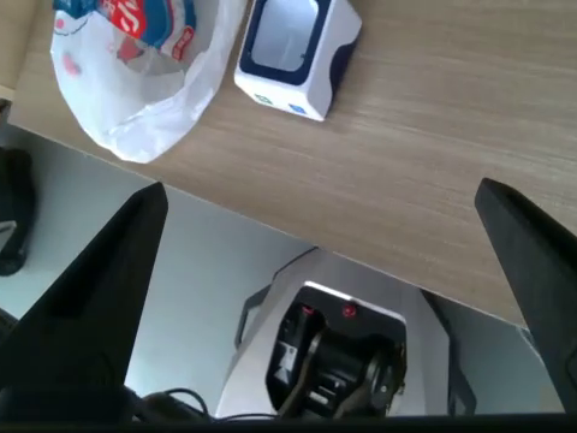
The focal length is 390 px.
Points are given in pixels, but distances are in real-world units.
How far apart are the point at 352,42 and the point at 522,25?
0.144 m

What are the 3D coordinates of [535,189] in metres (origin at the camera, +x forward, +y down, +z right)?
(0.298, -0.021, 0.188)

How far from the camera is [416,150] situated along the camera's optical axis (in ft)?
1.128

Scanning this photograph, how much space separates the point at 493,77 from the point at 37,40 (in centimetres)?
71.5

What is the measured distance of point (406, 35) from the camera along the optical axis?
0.363m

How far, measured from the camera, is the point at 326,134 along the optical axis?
387mm

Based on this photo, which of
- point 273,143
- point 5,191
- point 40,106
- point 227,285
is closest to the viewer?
point 273,143

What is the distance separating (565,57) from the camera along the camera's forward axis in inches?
11.87

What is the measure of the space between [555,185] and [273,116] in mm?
264

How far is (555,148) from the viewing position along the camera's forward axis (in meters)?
0.296

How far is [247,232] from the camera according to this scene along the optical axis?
1.287 m

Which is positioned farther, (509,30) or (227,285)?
(227,285)

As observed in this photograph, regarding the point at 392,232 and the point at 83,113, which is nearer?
the point at 392,232

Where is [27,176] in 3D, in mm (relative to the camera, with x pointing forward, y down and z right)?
(1742, -180, -1165)

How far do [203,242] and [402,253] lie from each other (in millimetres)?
1102

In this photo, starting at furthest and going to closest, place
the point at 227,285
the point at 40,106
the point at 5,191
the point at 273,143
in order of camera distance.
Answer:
the point at 5,191 → the point at 227,285 → the point at 40,106 → the point at 273,143

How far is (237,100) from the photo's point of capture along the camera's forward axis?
44.5cm

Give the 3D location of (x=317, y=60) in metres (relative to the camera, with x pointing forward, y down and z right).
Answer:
(0.348, -0.138, 0.026)

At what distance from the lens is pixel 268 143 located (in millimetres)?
417

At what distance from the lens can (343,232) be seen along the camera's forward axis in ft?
1.191

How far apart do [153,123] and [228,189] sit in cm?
10.9

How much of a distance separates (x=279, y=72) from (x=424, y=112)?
0.440 feet

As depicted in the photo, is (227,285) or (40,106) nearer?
(40,106)
